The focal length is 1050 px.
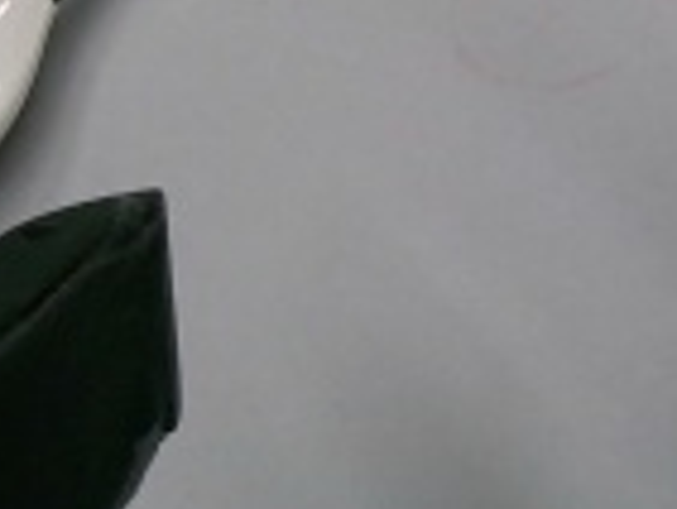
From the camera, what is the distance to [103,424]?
0.080m

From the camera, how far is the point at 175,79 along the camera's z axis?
0.211 meters

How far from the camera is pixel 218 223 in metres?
0.189

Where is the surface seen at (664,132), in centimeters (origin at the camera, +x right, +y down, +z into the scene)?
(5.5, -2.1, 17.0)

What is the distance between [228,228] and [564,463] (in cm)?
7.3

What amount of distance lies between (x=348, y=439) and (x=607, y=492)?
3.9cm

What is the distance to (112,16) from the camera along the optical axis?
0.741 ft

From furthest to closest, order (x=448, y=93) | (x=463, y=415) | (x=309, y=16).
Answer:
1. (x=309, y=16)
2. (x=448, y=93)
3. (x=463, y=415)

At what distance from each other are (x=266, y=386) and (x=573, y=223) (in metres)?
0.054

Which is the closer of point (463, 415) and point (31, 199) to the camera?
point (463, 415)

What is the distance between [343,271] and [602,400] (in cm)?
4.9

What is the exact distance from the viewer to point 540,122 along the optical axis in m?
0.179

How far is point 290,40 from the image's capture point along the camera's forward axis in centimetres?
20.8

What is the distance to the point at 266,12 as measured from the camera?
0.214m

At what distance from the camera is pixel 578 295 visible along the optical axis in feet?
0.524

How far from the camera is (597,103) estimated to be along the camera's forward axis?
0.584 ft

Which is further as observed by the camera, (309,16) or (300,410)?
(309,16)

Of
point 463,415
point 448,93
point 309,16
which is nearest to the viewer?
point 463,415

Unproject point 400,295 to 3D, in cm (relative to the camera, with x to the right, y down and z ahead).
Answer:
(1.0, 0.6, 17.0)

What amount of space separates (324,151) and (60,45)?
0.227 feet

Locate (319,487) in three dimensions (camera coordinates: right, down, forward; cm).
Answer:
(-0.2, 3.3, 15.7)

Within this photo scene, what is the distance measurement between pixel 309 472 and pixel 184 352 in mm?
30

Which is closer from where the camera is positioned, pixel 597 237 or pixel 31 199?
pixel 597 237
